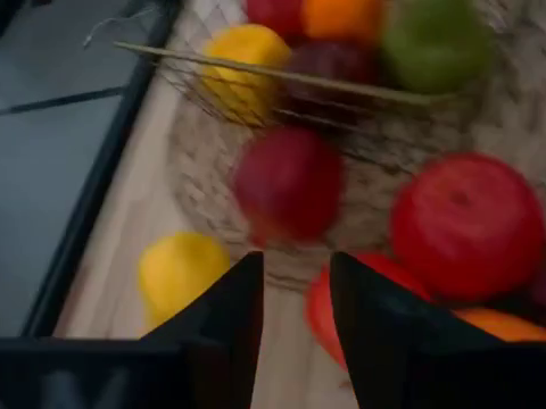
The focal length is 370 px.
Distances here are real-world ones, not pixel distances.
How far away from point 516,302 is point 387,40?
0.200 meters

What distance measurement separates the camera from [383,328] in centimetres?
7.0

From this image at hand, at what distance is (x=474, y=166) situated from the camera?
19.2 cm

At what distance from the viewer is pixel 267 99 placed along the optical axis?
0.301 m

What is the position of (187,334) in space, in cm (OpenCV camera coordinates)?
(-1.4, 2.1, 6.0)

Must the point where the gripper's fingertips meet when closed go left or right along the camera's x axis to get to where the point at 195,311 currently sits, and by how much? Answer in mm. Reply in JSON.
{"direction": "left", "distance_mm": 23}

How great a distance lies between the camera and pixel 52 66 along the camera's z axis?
8.171 ft

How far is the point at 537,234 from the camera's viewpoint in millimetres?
180

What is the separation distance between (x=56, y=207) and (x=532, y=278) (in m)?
1.911

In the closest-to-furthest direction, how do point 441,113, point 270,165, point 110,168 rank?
1. point 270,165
2. point 441,113
3. point 110,168

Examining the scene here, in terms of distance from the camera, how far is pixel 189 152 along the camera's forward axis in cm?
37.8

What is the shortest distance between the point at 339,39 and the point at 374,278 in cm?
28.0

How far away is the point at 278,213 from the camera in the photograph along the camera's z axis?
230 millimetres

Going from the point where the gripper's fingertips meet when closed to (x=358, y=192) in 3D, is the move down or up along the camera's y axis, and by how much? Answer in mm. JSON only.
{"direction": "up", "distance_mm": 29}

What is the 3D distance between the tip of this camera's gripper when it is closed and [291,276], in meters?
0.171

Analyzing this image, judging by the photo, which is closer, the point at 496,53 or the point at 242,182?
the point at 242,182

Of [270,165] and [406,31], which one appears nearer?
[270,165]

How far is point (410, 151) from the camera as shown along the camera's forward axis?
0.288m

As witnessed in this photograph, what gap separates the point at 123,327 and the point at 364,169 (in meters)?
0.242

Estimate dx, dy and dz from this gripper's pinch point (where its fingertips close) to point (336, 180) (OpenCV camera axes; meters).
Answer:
(0.032, -0.036, 0.133)

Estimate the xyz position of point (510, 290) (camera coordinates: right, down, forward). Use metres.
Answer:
(0.121, 0.044, 0.188)

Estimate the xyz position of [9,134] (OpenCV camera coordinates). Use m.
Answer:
(-1.597, -0.424, 2.196)

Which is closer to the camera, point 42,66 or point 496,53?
point 496,53

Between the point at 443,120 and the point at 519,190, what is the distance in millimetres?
124

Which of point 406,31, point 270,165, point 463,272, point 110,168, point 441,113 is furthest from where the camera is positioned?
point 110,168

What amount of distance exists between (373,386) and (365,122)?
269 millimetres

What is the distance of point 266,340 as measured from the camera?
0.266 meters
